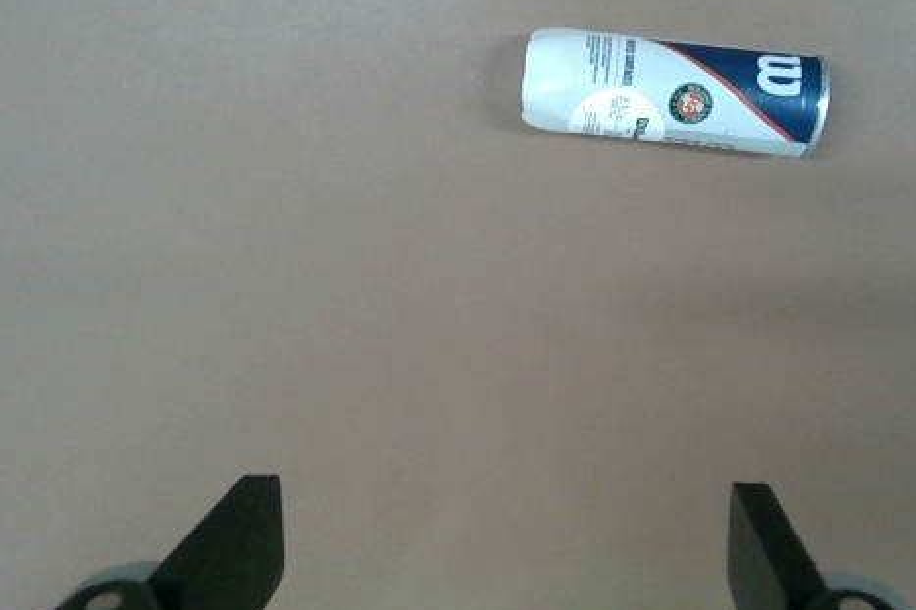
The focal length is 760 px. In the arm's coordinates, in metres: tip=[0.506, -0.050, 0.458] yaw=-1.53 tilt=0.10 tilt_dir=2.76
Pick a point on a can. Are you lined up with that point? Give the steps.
Can: pixel (591, 83)
Where the gripper would land: (565, 213)
Gap right in the image ≈ 0.022 m
Gap up in the image ≈ 0.102 m
Image right, in the arm's axes = (cos(yaw), sin(yaw)) = (cos(-1.53), sin(-1.53)) = (0.041, -0.999)
Image up, in the arm's axes = (-sin(yaw), cos(yaw)) = (0.999, 0.041)
Move = gap right × image right + gap up × image up = 0.022 × (0.041, -0.999) + 0.102 × (0.999, 0.041) = (0.103, -0.018) m
New position = tip + move = (0.506, -0.050) + (0.103, -0.018) = (0.609, -0.068) m
Length of the move = √(0.103² + (-0.018)²) = 0.105 m
Lined up (within 0.02 m)? 0.105 ≥ 0.02, so no
